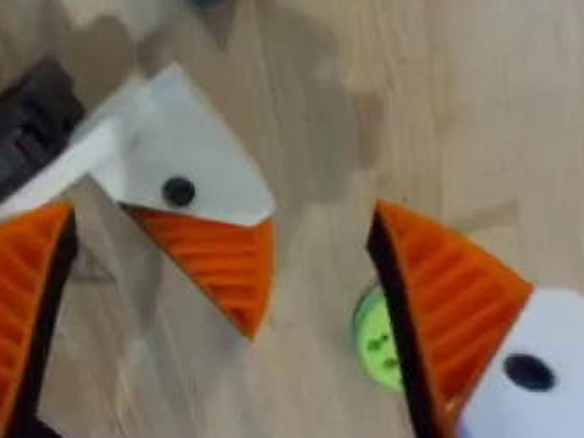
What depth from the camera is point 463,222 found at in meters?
0.430

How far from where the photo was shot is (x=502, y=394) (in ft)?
0.378

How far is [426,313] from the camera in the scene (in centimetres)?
13.8

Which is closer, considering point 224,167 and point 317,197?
point 224,167

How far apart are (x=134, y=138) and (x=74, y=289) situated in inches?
9.95

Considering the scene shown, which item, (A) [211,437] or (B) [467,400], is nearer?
(B) [467,400]

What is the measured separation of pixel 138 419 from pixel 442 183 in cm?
26.9

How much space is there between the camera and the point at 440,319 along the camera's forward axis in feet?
0.447

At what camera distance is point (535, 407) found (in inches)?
4.47

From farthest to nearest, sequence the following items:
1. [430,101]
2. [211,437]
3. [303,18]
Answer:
[211,437] → [430,101] → [303,18]

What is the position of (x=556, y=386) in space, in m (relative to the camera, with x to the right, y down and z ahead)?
(0.045, 0.029, 0.118)

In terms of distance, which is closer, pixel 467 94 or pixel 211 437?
pixel 467 94

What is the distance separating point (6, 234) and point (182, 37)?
0.229 meters

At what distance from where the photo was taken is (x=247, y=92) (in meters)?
0.372

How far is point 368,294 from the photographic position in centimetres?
44.0

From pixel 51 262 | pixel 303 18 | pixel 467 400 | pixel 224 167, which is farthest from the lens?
pixel 303 18

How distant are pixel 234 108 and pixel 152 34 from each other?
0.063 m

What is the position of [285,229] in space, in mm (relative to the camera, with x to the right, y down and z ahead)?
(-5, 7, 414)

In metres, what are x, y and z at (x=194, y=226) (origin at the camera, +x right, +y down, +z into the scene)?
(-0.034, 0.002, 0.219)

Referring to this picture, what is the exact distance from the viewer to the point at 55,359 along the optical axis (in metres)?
0.431

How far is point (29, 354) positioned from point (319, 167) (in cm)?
29.2

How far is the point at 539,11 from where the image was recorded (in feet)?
1.239

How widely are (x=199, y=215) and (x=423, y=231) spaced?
76mm
